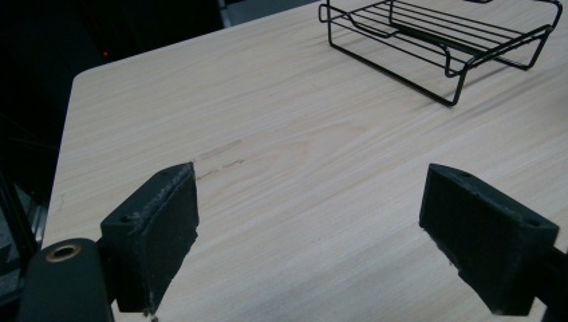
The surface at column 186, row 15 has a depth from the camera of 1267mm.
The surface at column 255, row 121 is at a depth of 294mm.
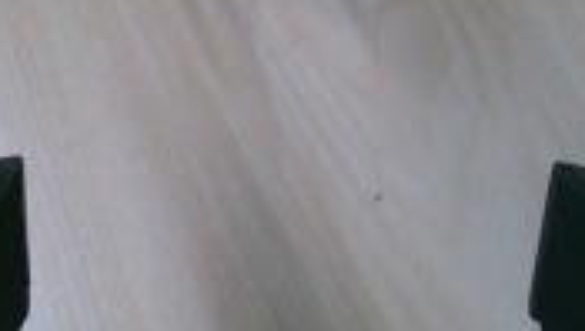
The surface at column 285, row 202 has a depth from the camera of 167mm.
The surface at column 65, row 75 is at a depth of 178mm.
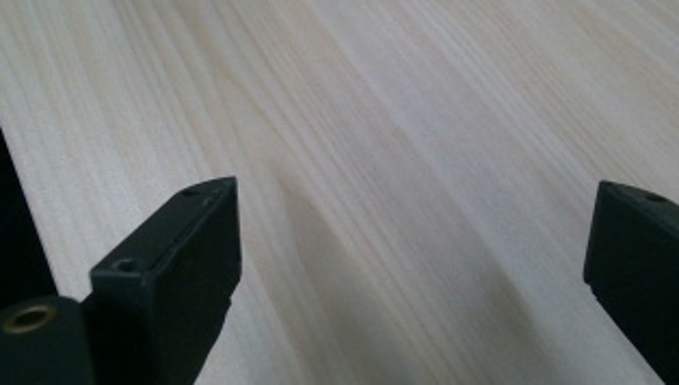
The surface at column 145, row 383 has a depth from the camera of 68mm.
The surface at column 448, row 76 is at a depth of 150mm.
